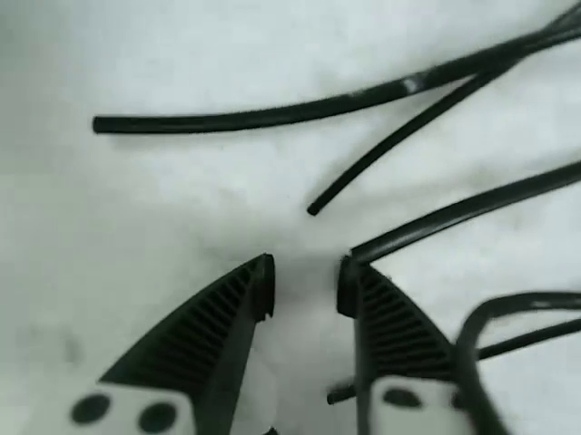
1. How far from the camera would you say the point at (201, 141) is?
11.8 centimeters
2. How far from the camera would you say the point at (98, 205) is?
13.2 centimeters
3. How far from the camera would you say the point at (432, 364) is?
8.3 centimeters
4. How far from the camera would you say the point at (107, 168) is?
12.5 centimeters
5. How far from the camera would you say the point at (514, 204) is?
11.6 centimeters
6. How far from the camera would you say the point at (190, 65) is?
10.8 centimeters
